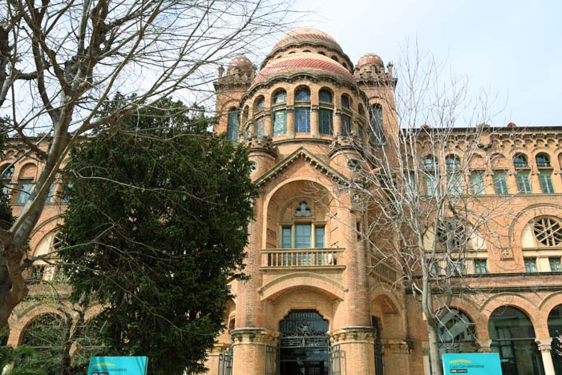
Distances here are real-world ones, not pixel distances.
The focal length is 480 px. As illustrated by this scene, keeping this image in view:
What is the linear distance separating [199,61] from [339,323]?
16.4m

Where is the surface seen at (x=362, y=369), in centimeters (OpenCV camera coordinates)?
(343, 760, 1996)

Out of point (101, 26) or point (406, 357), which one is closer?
point (101, 26)

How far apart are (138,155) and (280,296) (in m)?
12.2

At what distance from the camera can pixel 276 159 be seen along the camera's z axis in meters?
26.3

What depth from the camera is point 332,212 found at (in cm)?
2452

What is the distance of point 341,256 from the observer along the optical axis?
72.5ft

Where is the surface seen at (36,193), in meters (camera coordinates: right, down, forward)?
(-3.76, 0.09, 7.73)

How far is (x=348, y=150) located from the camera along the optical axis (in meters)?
25.2

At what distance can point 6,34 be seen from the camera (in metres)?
8.84

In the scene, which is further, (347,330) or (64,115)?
(347,330)

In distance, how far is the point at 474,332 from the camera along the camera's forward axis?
24.9 metres

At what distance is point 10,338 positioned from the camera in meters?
26.8

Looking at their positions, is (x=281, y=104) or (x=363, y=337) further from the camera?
(x=281, y=104)

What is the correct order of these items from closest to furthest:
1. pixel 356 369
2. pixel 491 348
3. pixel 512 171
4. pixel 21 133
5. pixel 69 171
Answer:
1. pixel 21 133
2. pixel 69 171
3. pixel 356 369
4. pixel 491 348
5. pixel 512 171

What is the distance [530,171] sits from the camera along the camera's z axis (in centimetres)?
3175

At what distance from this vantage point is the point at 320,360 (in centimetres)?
2248

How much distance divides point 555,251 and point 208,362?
71.5 feet

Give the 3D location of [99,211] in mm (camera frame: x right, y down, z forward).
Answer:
(-4212, 553, 11606)

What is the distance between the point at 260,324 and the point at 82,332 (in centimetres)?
850

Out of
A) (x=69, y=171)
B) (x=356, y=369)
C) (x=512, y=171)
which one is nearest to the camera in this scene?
(x=69, y=171)

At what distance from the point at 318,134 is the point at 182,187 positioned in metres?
15.6

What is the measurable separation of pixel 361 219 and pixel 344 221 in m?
1.20
